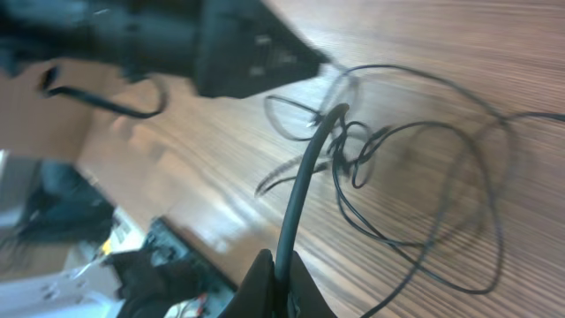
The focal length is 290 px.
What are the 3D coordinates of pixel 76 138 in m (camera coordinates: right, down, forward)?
(-0.532, -0.053, 0.743)

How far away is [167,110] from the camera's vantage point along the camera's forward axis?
1.915 ft

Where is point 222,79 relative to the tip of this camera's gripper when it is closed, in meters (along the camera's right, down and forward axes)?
(-0.034, -0.082, 0.077)

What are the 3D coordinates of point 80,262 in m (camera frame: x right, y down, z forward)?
(-1.516, 0.796, 2.161)

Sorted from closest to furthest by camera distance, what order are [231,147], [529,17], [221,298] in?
[529,17] → [221,298] → [231,147]

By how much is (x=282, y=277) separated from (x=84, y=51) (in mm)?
165

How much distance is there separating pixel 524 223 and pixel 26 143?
93.3 centimetres

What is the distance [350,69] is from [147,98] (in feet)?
1.488

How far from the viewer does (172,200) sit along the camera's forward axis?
0.543 m

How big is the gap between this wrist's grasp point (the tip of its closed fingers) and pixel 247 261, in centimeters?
36.6

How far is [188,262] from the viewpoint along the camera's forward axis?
45.0 centimetres

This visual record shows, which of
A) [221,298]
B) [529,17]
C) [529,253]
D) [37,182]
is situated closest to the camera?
[529,253]

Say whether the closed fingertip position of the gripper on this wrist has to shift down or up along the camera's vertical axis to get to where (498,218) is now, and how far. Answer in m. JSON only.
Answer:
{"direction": "down", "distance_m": 0.025}

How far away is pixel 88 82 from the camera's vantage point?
71.8 centimetres

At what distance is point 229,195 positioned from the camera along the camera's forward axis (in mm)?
471

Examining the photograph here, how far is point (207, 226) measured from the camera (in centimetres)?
48.8

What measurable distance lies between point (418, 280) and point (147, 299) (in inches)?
12.30

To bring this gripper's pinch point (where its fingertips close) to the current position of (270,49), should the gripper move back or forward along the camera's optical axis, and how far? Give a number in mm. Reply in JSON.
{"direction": "forward", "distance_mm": 95}

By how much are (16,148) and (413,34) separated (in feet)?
2.794

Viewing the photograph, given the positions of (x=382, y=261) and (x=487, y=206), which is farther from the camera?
(x=382, y=261)

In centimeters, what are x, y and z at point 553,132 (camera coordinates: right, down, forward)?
(26.1, -2.5, 27.0)

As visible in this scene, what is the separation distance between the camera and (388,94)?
0.355 metres

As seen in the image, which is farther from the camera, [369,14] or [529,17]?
[369,14]

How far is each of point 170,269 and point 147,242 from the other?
149 mm

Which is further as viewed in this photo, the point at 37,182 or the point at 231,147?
the point at 37,182

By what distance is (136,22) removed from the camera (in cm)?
15.6

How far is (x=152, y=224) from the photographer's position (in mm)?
533
